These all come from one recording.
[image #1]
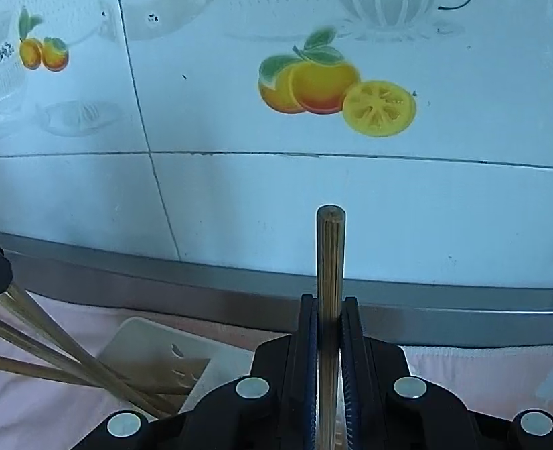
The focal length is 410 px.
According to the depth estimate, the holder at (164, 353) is 11 in from the camera.
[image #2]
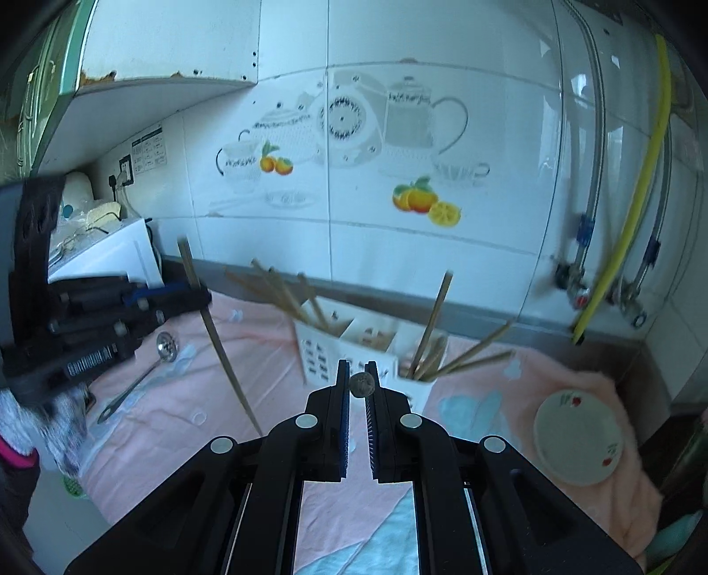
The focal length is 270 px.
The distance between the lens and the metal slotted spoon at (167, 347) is 18 in.
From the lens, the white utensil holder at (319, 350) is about 14 in away.
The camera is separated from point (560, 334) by 14 in.
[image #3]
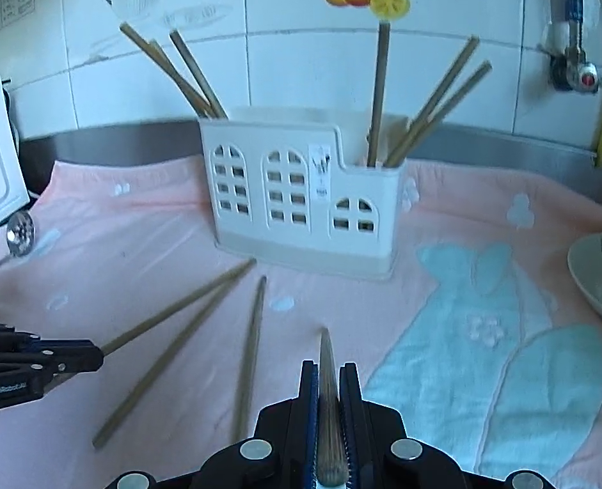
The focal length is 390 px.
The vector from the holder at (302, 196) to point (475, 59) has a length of 10 in.
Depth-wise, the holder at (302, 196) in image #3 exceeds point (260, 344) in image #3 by 2 in.
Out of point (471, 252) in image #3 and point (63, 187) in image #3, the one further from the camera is point (63, 187) in image #3.
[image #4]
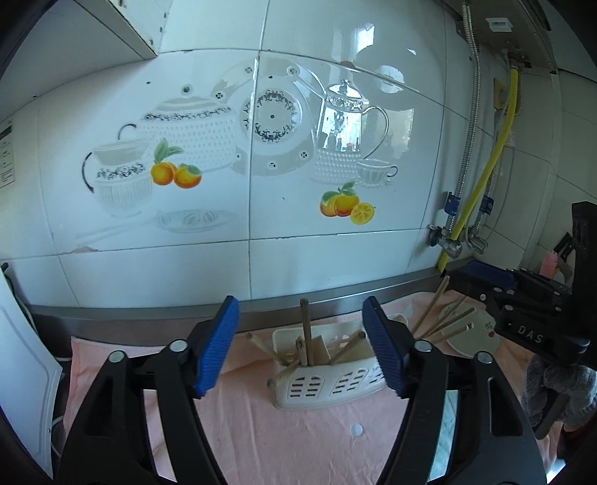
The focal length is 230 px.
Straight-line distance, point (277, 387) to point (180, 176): 12 in.
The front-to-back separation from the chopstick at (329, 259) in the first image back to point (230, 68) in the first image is 6 in.
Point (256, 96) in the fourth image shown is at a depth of 9 in.
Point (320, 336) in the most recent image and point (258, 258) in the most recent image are 6 in apart.
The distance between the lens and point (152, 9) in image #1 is 10 in.
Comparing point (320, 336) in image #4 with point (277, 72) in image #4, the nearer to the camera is point (277, 72) in image #4.
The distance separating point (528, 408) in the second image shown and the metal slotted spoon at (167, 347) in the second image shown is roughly 26 in.
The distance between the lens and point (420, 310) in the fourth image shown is 19 in.
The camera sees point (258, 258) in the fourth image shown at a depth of 13 in.
